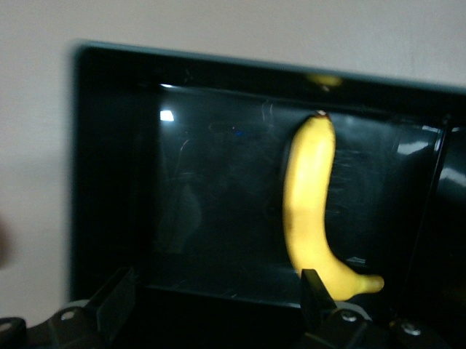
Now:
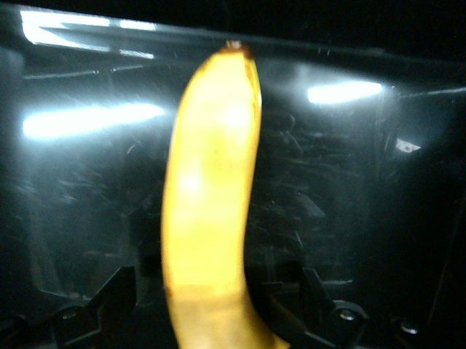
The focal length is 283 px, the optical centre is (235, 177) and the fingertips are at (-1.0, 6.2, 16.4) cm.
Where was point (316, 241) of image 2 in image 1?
[354, 207]
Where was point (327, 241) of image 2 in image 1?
[360, 207]
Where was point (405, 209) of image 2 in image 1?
[400, 189]
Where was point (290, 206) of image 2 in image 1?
[341, 189]
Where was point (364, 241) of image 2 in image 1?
[378, 207]
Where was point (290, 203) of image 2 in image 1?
[341, 187]
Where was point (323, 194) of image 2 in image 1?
[359, 182]
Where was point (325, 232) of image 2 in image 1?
[359, 202]
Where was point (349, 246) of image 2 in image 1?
[371, 209]
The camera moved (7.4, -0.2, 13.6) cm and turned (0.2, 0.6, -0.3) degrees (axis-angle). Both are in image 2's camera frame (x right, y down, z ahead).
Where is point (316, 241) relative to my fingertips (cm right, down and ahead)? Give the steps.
Match in image 1: (354, 207)
Lens distortion: small
Without the rotation = (354, 207) rotated by (-0.2, -0.6, 0.3) degrees = (350, 208)
Shift in x = 350 − 316 = 34 px
Pixels from centre = 350 − 235 = 115 px
Depth = (focal length × move right − pixels from centre × move ahead) ÷ shift = (283 × 7.4 − 115 × 13.6) ÷ 34 = (2094.2 − 1564) ÷ 34 = 530.2 ÷ 34 = 15.6 cm
Right of the camera = (x − centre x) × depth ÷ focal length = (316 − 235) × 15.6 ÷ 283 = 4.5 cm
Down from the camera = (y − centre y) × depth ÷ focal length = (241 − 177) × 15.6 ÷ 283 = 3.5 cm
From the fingertips = (right, down, depth) − fingertips = (4.5, 3.5, 15.6) − (-1.0, 6.2, 16.4) = (5.5, -2.7, -0.8) cm
Between the fingers? no
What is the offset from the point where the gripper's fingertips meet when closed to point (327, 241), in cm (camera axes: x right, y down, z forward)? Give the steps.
Match in image 1: (360, 207)
Lens distortion: small
Without the rotation = (360, 207) rotated by (-0.2, -0.6, 0.3) degrees = (356, 209)
Shift in y = 209 − 241 = -32 px
Pixels from centre = 209 − 177 = 32 px
Depth = (focal length × move down − pixels from centre × move ahead) ÷ shift = (283 × (-0.2) − 32 × 13.6) ÷ (-32) = (-56.6 − 435.2) ÷ (-32) = -491.8 ÷ (-32) = 15.4 cm
Right of the camera = (x − centre x) × depth ÷ focal length = (327 − 235) × 15.4 ÷ 283 = 5.0 cm
Down from the camera = (y − centre y) × depth ÷ focal length = (241 − 177) × 15.4 ÷ 283 = 3.5 cm
From the fingertips = (right, down, depth) − fingertips = (5.0, 3.5, 15.4) − (-1.0, 6.2, 16.4) = (6.0, -2.7, -1.0) cm
Between the fingers? no
